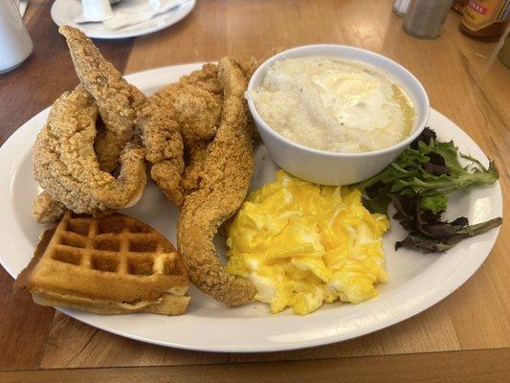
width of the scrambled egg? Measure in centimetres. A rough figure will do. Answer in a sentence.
Side to side, the width of the scrambled egg is about 10 cm.
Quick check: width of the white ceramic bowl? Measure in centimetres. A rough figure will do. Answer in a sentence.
Edge to edge, the white ceramic bowl spans 11 cm.
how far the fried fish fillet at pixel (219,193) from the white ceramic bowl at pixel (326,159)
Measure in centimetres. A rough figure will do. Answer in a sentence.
The fried fish fillet at pixel (219,193) and the white ceramic bowl at pixel (326,159) are 7 cm apart.
